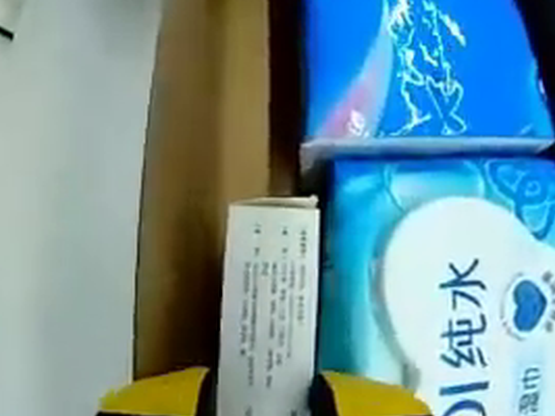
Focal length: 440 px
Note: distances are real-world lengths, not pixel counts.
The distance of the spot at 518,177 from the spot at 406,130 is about 45 millimeters.
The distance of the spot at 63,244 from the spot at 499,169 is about 198 millimeters.
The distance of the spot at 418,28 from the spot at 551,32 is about 62 millimeters.
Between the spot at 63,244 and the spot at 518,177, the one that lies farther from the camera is the spot at 63,244.
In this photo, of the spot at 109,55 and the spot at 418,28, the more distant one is the spot at 109,55.
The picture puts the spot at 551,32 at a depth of 146 millimeters.
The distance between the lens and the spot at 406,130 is 142 millimeters.
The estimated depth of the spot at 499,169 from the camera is 140 millimeters.
